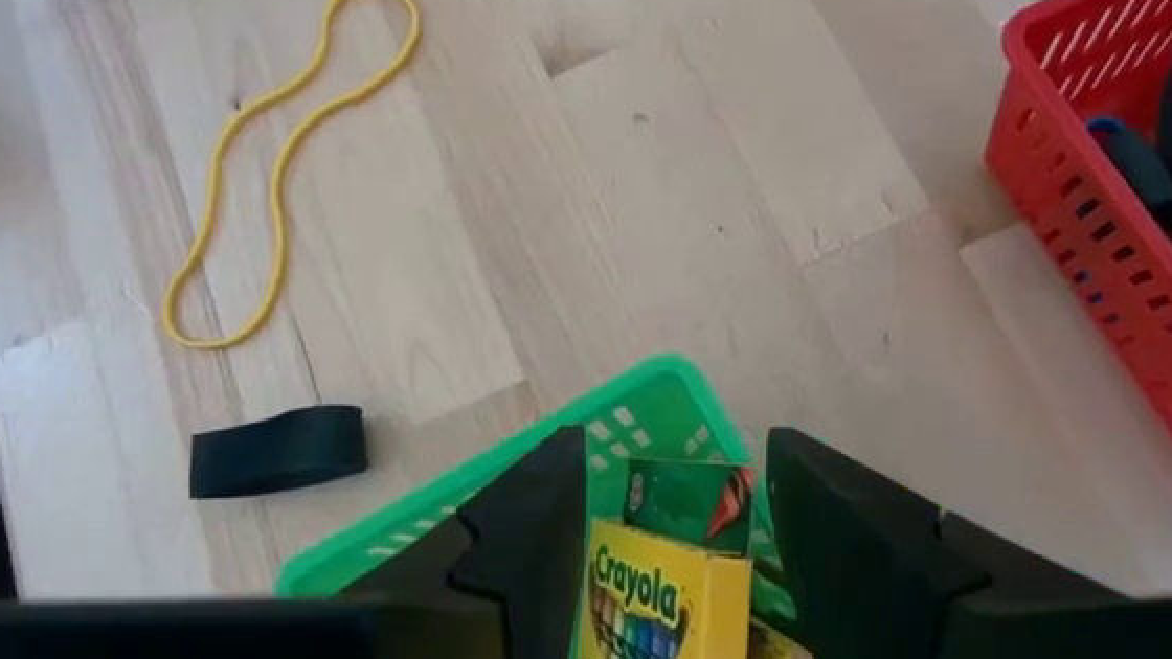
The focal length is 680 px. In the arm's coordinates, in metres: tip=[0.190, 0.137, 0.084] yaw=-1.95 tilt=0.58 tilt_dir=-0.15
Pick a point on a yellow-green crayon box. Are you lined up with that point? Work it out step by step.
Yellow-green crayon box: pixel (662, 609)
Going straight down, the gripper lands at: (698, 465)
Error right in the image ≈ -0.008 m
Error up in the image ≈ -0.031 m
Image right, in the arm's axes = (cos(yaw), sin(yaw)) = (cos(-1.95), sin(-1.95)) = (-0.370, -0.929)
Image up, in the arm's axes = (-sin(yaw), cos(yaw)) = (0.929, -0.370)
Move = error right × image right + error up × image up = -0.008 × (-0.370, -0.929) + (-0.031) × (0.929, -0.370) = (-0.026, 0.019) m
Target = tip + move = (0.190, 0.137) + (-0.026, 0.019) = (0.164, 0.156) m
Distance to move = √((-0.026)² + 0.019²) = 0.032 m
Lined up (within 0.02 m)? 0.032 ≥ 0.02, so no
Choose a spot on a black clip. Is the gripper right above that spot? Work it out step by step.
Black clip: pixel (275, 450)
Going straight down, the gripper lands at: (698, 465)
Error right in the image ≈ -0.128 m
Error up in the image ≈ 0.004 m
Image right, in the arm's axes = (cos(yaw), sin(yaw)) = (cos(-1.95), sin(-1.95)) = (-0.370, -0.929)
Image up, in the arm's axes = (-sin(yaw), cos(yaw)) = (0.929, -0.370)
Move = error right × image right + error up × image up = -0.128 × (-0.370, -0.929) + 0.004 × (0.929, -0.370) = (0.051, 0.117) m
Target = tip + move = (0.190, 0.137) + (0.051, 0.117) = (0.241, 0.254) m
Distance to move = √(0.051² + 0.117²) = 0.128 m
Lined up (within 0.02 m)? 0.128 ≥ 0.02, so no
